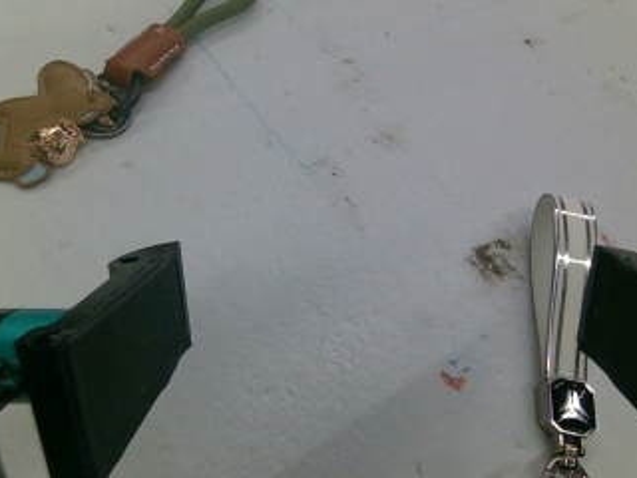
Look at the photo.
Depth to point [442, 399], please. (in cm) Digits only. 14.2
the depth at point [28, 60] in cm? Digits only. 20.3
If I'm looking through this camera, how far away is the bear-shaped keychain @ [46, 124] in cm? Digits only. 17.4
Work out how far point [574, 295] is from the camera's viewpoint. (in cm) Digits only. 14.9
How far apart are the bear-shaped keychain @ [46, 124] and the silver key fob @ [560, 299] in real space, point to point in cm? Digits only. 20.6
